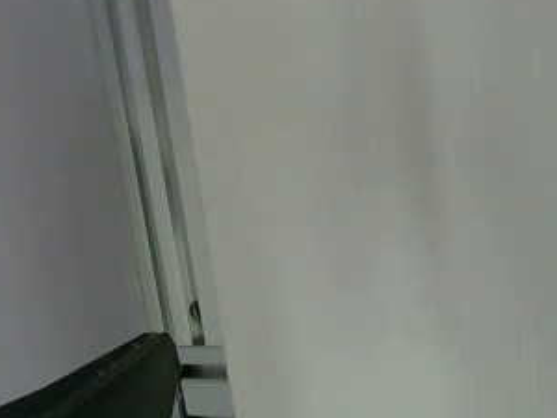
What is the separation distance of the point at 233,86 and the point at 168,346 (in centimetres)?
19.2

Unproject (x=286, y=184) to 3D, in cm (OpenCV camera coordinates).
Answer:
(0.4, -1.0, 32.0)

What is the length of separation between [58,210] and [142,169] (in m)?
0.04

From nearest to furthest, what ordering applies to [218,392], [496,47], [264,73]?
[496,47] < [264,73] < [218,392]

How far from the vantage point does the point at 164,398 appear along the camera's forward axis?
0.14m

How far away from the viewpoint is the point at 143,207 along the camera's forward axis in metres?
0.39

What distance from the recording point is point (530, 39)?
0.860 ft

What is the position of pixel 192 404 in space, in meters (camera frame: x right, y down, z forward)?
(-0.045, 0.104, 0.390)

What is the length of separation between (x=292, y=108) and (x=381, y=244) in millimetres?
69

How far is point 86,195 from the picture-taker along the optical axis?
0.39 meters

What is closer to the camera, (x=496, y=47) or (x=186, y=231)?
(x=496, y=47)

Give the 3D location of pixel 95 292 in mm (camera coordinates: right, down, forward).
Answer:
(-94, 44, 393)

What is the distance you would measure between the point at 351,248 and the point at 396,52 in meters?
0.08

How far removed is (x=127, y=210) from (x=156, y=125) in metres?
0.05

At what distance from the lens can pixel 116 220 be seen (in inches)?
15.70

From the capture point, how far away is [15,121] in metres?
0.35

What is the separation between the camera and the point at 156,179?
0.38 meters

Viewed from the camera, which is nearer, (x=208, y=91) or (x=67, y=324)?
(x=208, y=91)

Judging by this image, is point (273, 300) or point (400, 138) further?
point (273, 300)

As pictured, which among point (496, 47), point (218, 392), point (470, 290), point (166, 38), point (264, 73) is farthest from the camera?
point (218, 392)

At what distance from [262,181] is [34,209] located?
0.377ft

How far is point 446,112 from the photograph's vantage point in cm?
28.2

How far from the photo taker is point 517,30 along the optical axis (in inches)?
10.38
